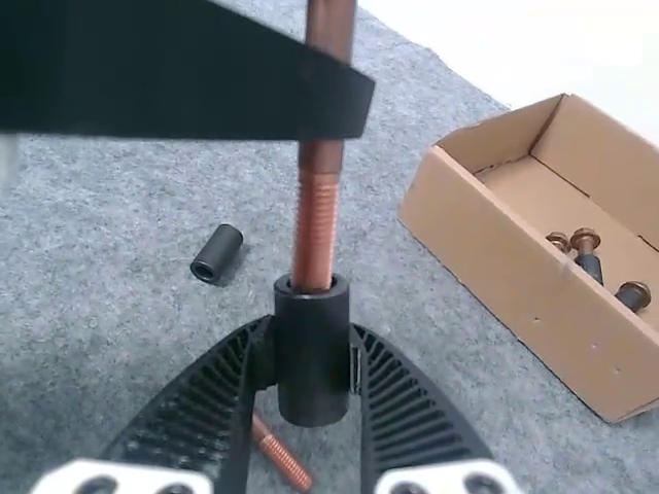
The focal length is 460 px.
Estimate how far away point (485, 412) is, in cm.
26.1
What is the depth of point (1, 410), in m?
0.207
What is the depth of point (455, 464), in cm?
7.7
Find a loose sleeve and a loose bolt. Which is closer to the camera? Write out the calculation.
Loose sleeve: pixel (217, 254), depth ≈ 26.7 cm
Loose bolt: pixel (280, 451), depth ≈ 21.6 cm
Comparison: 21.6 < 26.7
Answer: loose bolt
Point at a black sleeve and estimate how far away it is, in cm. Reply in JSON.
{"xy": [310, 386], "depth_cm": 12.2}
